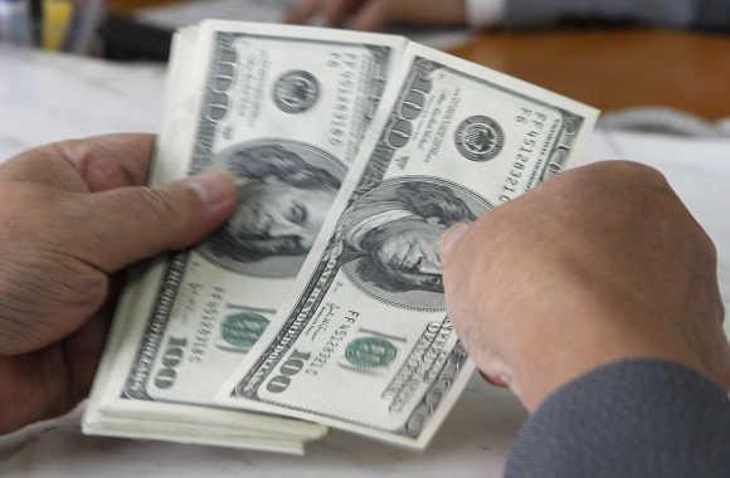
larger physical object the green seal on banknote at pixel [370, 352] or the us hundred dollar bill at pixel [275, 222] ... the us hundred dollar bill
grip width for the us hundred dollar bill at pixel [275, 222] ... 0.063 m
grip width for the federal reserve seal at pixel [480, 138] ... 0.017 m
